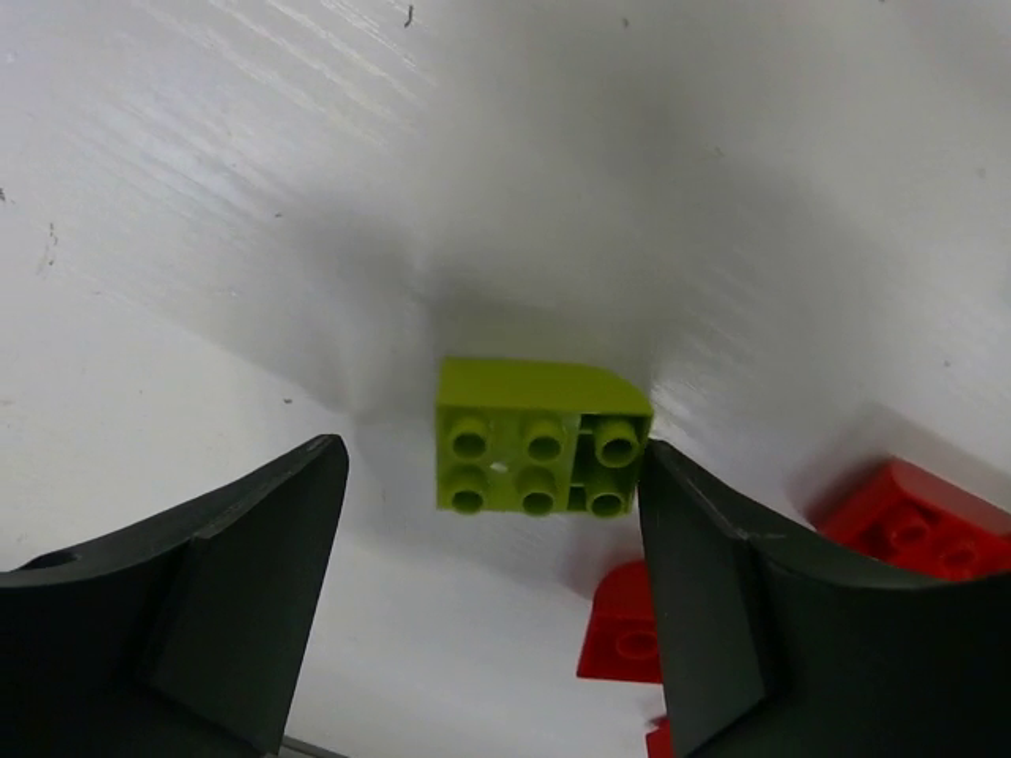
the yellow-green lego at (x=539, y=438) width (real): 4.5 cm
